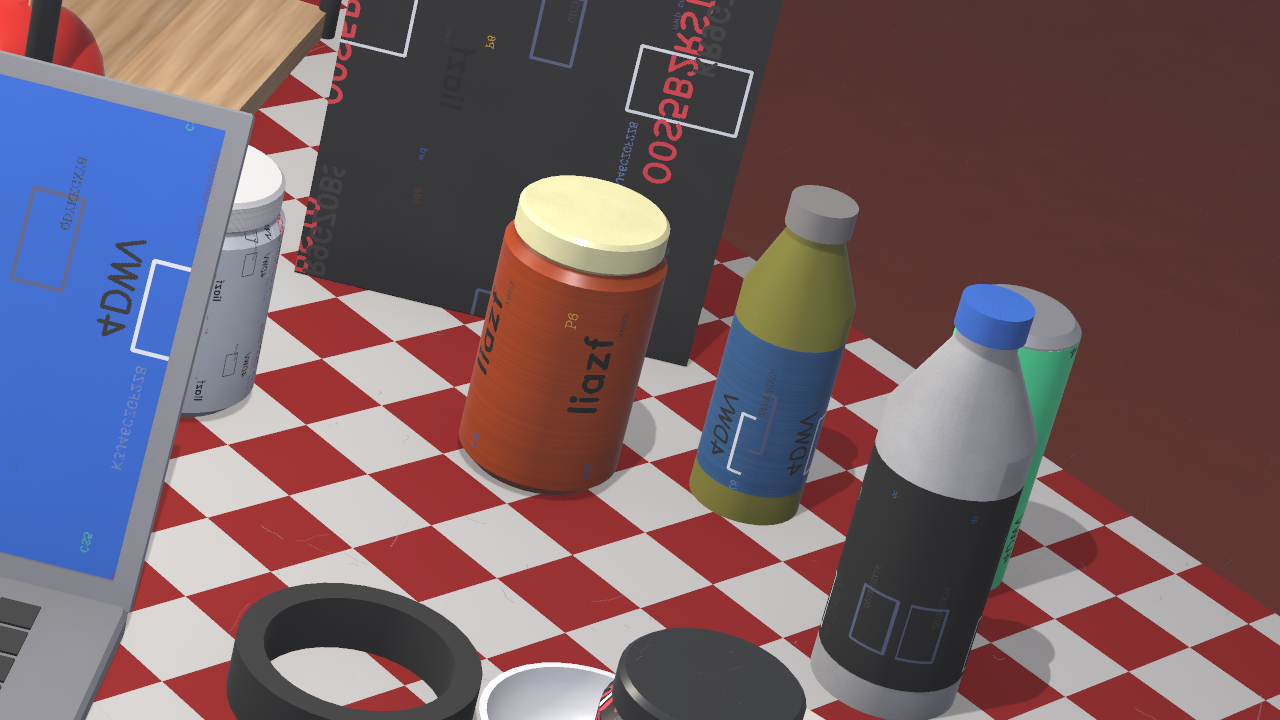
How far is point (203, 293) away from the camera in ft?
4.492

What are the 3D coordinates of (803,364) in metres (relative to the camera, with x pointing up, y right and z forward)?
(-0.002, 0.071, 1.521)

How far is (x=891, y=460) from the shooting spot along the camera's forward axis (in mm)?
1404

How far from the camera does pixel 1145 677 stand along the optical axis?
1.521 m

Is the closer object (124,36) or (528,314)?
(528,314)

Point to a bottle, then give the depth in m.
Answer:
[932, 518], 1.400 m

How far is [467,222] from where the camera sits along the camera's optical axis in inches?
64.95

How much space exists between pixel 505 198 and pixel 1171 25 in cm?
250.1

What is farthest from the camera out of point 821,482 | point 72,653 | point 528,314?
point 821,482

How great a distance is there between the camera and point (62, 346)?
1.369 meters

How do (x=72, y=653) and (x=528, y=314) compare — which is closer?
(x=72, y=653)

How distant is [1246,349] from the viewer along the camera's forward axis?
3.321 meters

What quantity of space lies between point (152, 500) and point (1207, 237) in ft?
7.534

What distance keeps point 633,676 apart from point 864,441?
45.5cm

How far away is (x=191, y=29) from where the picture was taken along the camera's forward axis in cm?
184.8

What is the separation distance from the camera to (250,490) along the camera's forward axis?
149.1 centimetres

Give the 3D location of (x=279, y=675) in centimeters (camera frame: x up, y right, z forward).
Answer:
(-12.1, -13.8, 133.3)

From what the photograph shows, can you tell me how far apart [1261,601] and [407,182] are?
1437mm
